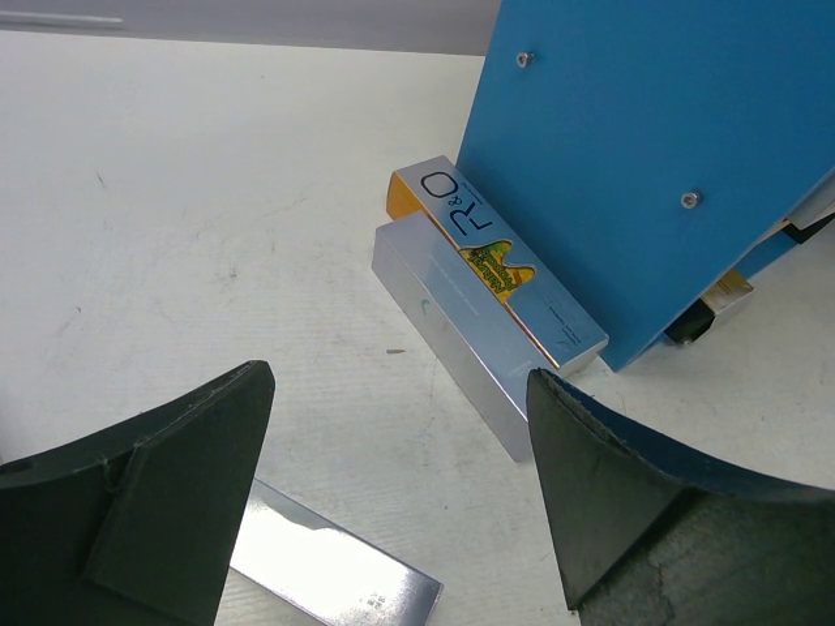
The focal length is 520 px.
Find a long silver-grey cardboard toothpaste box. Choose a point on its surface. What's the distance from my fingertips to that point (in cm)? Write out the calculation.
Where the fingertips would meet: at (397, 378), depth ~ 14.9 cm
Long silver-grey cardboard toothpaste box: at (485, 351), depth ~ 29.9 cm
Forward = object depth - fingertip depth = 29.9 - 14.9 = 15.0 cm
Right of the fingertips ~ 4.6 cm
Down from the fingertips ~ 0.2 cm
Distance = sqrt(forward**2 + right**2 + down**2) = sqrt(15.0**2 + 4.6**2 + 0.2**2) = 15.7 cm
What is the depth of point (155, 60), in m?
0.463
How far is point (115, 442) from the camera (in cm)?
8.7
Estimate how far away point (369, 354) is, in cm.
33.5
